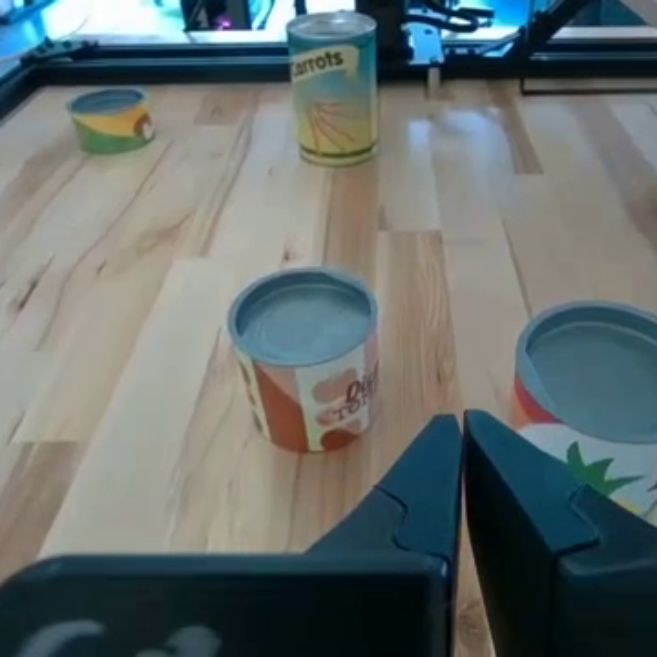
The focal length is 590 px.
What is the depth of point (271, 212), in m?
0.424
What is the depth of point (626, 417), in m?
0.184
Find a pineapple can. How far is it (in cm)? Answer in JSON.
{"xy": [614, 389], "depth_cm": 19.2}
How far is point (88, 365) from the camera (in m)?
0.310
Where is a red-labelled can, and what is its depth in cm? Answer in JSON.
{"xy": [302, 318], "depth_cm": 26.1}
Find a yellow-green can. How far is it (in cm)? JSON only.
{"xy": [334, 35], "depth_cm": 41.8}
